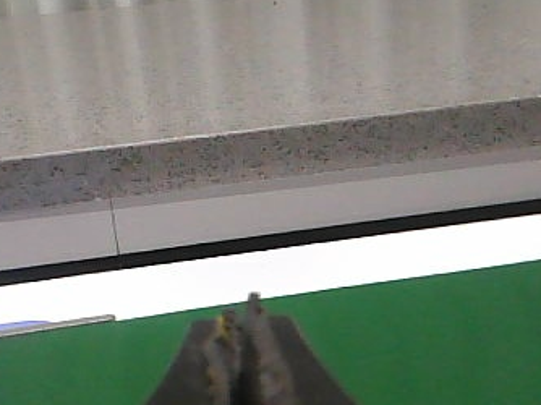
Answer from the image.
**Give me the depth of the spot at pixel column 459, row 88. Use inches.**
Around 23.9 inches.

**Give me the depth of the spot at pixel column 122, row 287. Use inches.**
Around 21.7 inches.

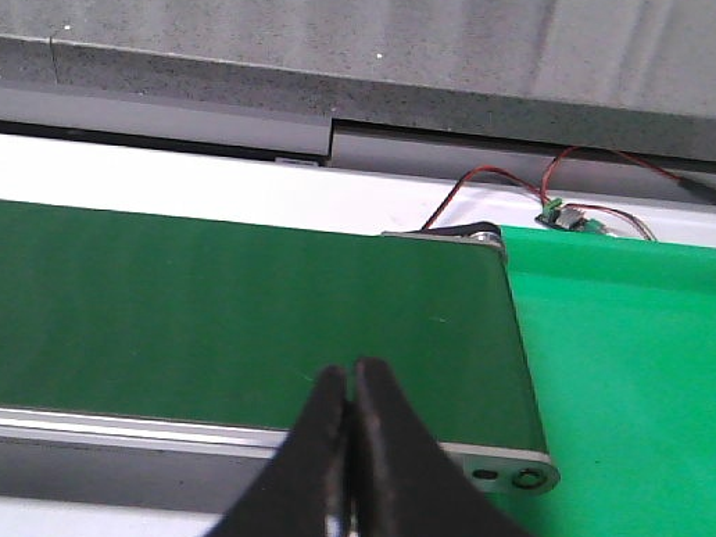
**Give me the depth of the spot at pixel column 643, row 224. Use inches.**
Around 21.5 inches.

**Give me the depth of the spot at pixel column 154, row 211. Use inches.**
Around 20.9 inches.

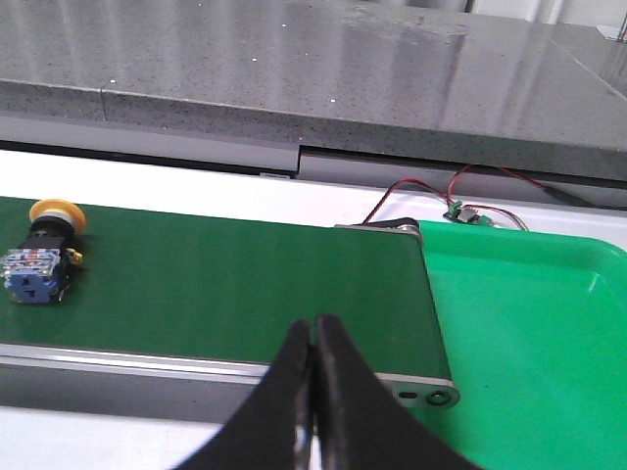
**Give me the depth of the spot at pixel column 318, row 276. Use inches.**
Around 14.8 inches.

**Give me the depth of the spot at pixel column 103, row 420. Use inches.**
Around 13.3 inches.

